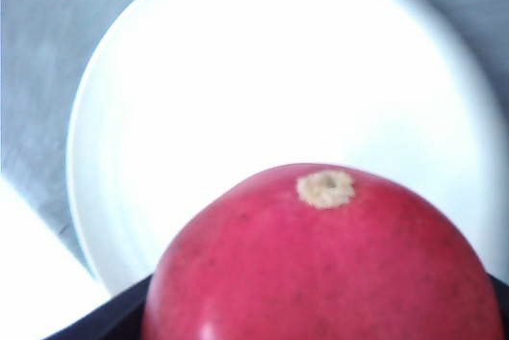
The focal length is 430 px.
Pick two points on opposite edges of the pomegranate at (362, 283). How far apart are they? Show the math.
True size ~ 6.2 cm
Opposite edges: (151, 283), (491, 283)
Size in pixels = 491 - 151 = 340 px
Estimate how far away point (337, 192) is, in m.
0.08
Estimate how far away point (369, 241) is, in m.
0.07
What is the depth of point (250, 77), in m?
0.21
